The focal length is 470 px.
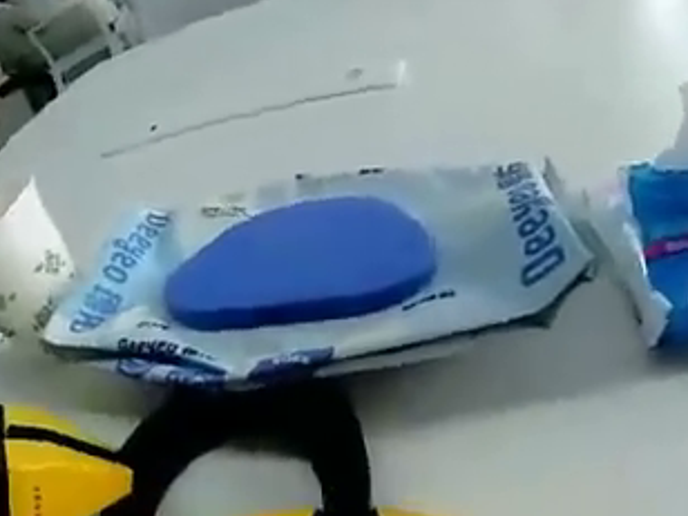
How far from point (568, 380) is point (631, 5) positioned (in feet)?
1.824

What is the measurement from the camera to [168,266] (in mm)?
237

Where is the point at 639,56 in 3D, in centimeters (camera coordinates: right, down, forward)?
(26.3, -18.5, 33.5)

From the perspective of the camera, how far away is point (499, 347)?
0.172 metres

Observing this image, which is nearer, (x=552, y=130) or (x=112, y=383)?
(x=112, y=383)

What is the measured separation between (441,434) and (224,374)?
0.081 m

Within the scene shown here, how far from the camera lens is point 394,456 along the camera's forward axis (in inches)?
5.93

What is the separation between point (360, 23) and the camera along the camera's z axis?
54.4cm

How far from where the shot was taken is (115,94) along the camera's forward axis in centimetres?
64.2

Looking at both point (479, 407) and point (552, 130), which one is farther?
point (552, 130)

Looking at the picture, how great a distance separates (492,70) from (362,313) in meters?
0.273

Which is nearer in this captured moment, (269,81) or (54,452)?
(54,452)

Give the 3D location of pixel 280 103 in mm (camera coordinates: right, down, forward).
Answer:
(-55, -136, 399)

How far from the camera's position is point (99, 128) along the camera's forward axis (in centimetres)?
53.2

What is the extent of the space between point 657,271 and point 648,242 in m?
0.013

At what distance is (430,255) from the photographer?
0.620 ft

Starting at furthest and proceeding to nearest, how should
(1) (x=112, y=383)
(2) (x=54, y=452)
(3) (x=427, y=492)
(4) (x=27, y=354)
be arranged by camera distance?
(4) (x=27, y=354) → (1) (x=112, y=383) → (3) (x=427, y=492) → (2) (x=54, y=452)

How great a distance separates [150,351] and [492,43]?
39.8 centimetres

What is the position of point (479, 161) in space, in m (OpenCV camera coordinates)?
(0.078, -0.056, 0.262)

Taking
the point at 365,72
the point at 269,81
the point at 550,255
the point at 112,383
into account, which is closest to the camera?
the point at 550,255

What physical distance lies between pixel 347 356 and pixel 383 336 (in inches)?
0.59

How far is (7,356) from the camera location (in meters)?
0.249

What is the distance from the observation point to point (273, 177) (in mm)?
304
